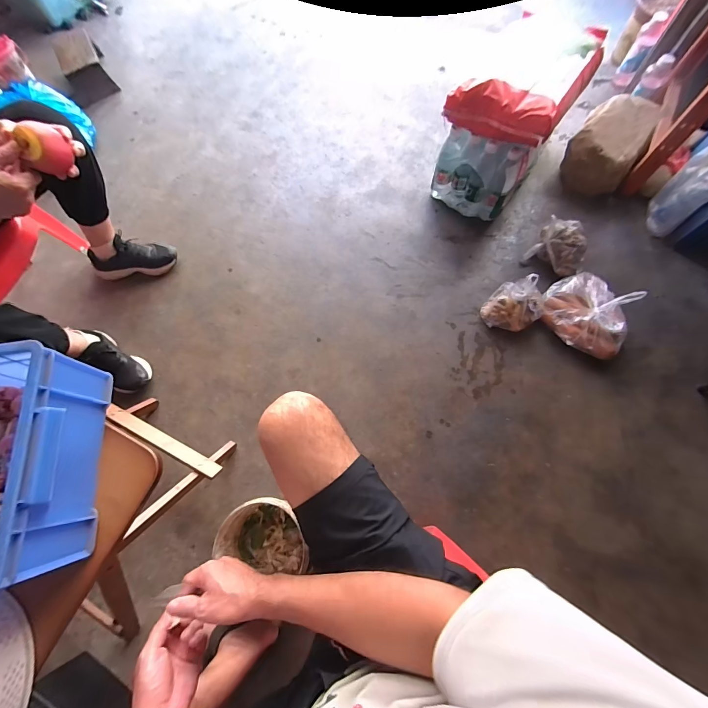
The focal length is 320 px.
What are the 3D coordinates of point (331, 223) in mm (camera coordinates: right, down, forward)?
(-80, -469, 1169)

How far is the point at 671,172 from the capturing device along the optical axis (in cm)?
111.1

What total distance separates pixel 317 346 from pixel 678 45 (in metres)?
1.602

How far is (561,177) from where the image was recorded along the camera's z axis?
1.215 metres

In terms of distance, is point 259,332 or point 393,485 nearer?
point 393,485

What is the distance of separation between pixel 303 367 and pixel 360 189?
0.729 m

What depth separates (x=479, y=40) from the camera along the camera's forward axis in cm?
155.1

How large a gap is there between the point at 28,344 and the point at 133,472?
0.671ft

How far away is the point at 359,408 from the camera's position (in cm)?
90.8

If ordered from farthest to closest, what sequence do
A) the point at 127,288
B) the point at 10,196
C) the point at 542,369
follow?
1. the point at 127,288
2. the point at 542,369
3. the point at 10,196

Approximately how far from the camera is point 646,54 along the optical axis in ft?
4.162

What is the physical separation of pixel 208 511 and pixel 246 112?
160.0 centimetres

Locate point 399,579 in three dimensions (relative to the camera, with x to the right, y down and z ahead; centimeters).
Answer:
(5.1, 25.1, 34.6)

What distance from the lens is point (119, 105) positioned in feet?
4.948

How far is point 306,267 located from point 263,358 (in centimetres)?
33.7

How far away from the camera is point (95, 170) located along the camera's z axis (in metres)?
0.821

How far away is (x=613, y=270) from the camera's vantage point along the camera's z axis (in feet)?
3.652

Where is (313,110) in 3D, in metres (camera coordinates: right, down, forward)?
(-0.172, -1.033, 1.389)

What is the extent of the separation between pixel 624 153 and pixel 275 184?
1209 mm

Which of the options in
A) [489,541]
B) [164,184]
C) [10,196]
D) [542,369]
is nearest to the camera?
[10,196]

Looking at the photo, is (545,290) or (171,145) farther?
(171,145)

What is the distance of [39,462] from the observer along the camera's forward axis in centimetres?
34.8
